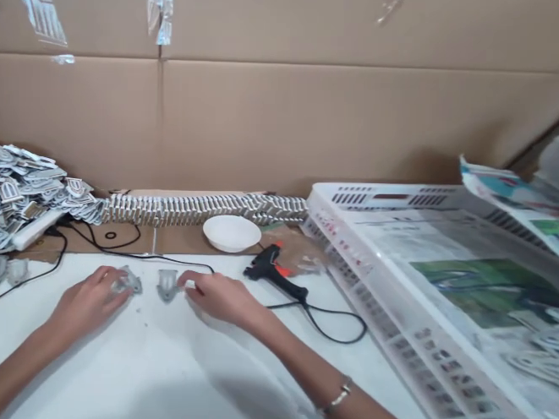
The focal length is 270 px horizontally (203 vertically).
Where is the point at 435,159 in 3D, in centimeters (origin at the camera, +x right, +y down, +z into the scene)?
(34.0, -16.5, 79.4)

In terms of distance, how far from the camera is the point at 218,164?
1.938ft

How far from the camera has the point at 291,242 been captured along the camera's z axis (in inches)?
24.91

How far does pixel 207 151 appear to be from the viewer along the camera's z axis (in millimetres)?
547

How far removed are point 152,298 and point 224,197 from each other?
0.326 meters

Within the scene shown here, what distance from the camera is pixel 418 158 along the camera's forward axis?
77.3cm

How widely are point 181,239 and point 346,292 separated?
32.1 centimetres

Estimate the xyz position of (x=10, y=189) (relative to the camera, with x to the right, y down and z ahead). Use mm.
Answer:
(-476, -37, 350)

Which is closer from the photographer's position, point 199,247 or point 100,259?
point 100,259

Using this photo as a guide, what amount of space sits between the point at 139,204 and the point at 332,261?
0.416 m

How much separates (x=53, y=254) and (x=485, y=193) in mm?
791

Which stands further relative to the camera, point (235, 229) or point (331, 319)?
point (235, 229)

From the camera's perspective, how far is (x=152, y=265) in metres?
0.496

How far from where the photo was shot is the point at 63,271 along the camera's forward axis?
41.3cm

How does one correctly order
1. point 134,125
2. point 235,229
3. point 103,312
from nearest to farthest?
point 103,312, point 134,125, point 235,229

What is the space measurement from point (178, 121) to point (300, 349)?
0.481m

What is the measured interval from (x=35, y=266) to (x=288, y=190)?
0.609m

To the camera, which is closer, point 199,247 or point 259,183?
point 199,247

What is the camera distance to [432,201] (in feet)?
2.699

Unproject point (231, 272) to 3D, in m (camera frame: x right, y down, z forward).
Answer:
(-0.092, 0.160, 0.545)

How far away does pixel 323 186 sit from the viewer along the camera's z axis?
2.167 feet

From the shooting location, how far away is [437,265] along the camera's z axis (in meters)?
0.656

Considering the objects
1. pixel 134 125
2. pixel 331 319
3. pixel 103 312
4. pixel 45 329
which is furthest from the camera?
pixel 331 319
